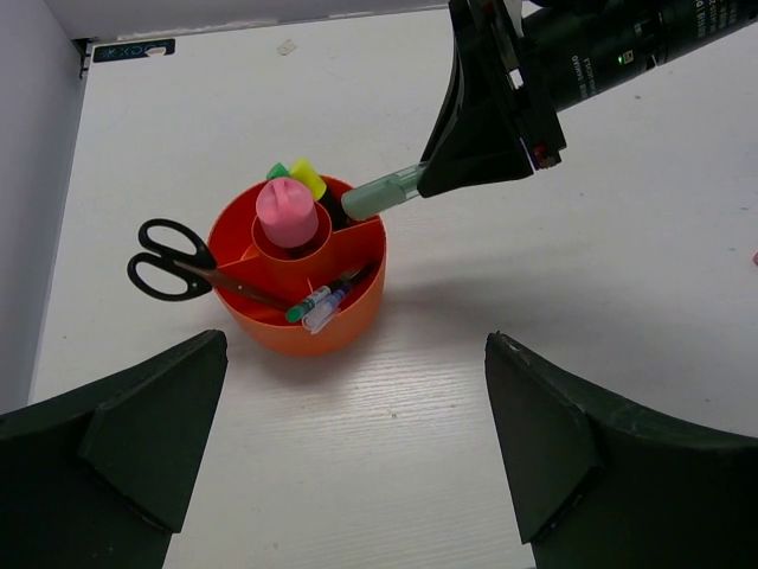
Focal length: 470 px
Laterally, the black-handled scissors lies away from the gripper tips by 12.8 centimetres to the left.
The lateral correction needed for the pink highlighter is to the left.
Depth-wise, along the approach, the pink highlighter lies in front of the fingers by 16.7 centimetres.
